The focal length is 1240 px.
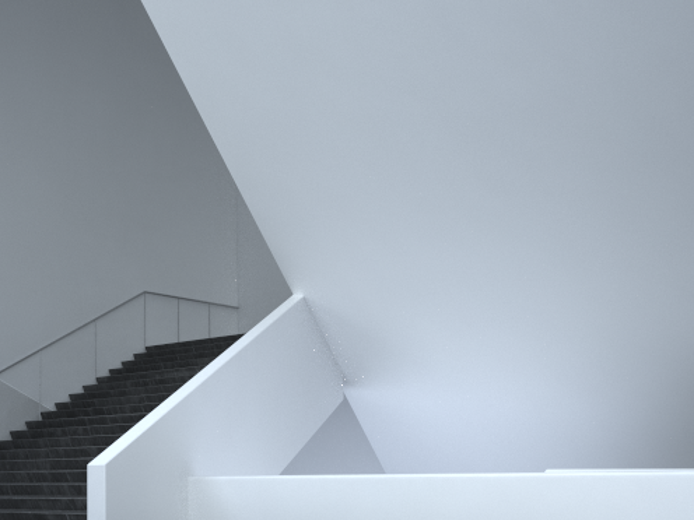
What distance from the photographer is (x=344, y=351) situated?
19228 mm

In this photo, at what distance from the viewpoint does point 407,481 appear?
12.2 metres

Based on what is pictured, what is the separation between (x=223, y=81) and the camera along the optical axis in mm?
15288

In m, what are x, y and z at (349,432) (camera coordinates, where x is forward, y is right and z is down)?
(24.87, 0.04, 3.49)

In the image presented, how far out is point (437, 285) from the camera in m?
15.9

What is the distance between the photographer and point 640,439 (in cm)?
1583

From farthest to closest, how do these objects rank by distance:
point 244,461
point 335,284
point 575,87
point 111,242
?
point 111,242 → point 335,284 → point 244,461 → point 575,87

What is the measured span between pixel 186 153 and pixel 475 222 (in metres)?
13.2

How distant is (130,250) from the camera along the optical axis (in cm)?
2444

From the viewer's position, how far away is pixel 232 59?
14768mm

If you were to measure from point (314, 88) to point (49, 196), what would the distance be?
9.74 m

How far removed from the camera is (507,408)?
17.4 m

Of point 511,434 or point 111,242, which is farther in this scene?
point 111,242

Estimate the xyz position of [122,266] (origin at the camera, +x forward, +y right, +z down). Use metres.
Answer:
(24.17, -4.37, 0.13)

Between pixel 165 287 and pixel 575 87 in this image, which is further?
pixel 165 287

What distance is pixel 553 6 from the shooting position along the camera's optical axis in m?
11.0

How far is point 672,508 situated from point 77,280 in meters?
15.0

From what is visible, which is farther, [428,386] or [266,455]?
[428,386]

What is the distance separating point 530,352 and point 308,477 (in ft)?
13.0

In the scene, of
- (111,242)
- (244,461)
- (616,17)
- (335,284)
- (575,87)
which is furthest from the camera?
(111,242)

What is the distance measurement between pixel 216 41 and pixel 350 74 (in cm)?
199

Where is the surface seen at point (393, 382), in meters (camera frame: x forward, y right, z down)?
(19.02, 0.72, 1.89)

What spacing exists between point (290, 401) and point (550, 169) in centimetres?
651
